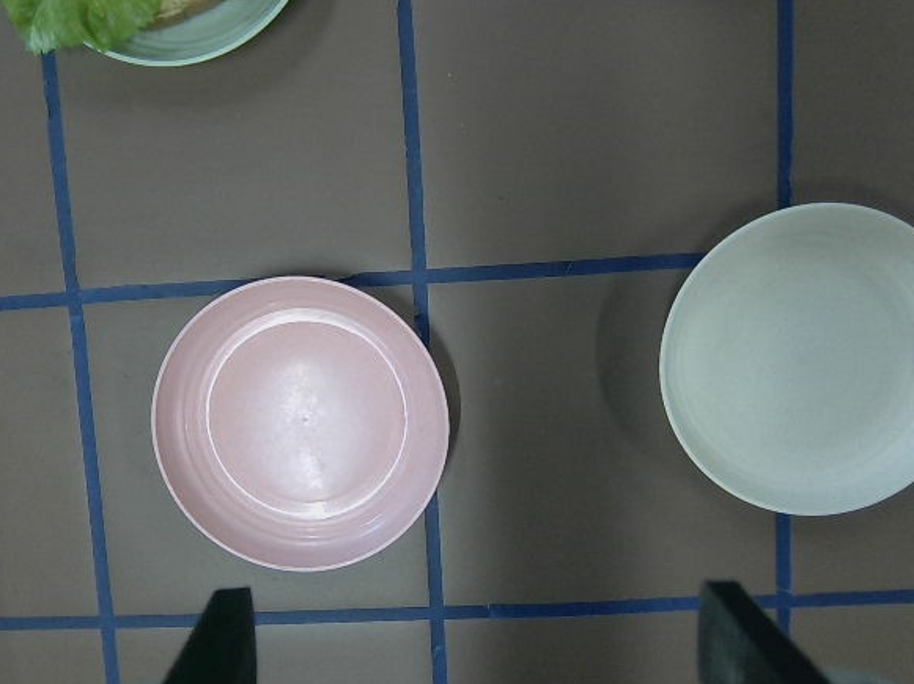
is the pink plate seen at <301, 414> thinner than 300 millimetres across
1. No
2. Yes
2
